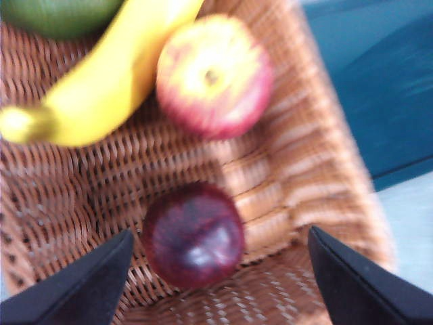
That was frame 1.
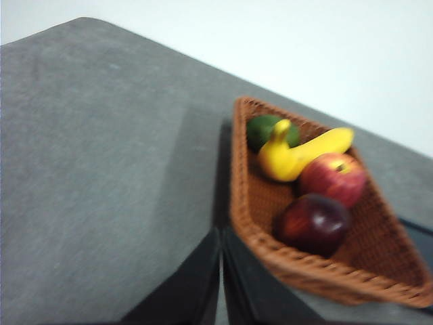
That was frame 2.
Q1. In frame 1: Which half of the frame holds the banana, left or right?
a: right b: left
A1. b

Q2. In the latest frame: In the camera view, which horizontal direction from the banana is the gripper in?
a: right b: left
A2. b

